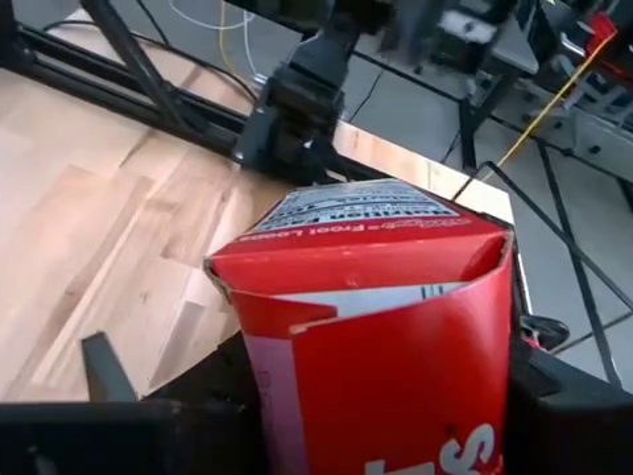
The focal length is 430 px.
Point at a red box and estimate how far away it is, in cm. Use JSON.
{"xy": [363, 279], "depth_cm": 6.0}
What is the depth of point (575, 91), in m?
3.084
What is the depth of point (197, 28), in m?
2.315
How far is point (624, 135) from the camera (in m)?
3.757
